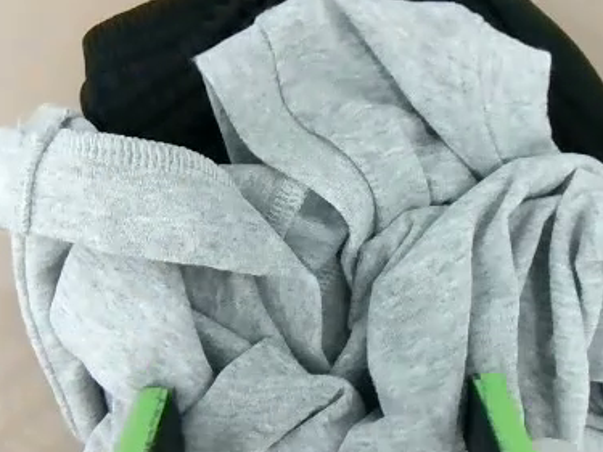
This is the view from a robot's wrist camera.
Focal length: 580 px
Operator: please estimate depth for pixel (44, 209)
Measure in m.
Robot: Around 0.129 meters
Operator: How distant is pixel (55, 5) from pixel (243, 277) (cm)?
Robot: Around 15.1 centimeters
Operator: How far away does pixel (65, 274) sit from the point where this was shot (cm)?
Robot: Around 14.0 centimeters
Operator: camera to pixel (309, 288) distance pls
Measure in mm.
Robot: Around 148 millimeters
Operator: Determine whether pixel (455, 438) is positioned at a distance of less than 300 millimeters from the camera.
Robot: Yes
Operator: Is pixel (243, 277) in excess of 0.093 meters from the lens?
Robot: Yes
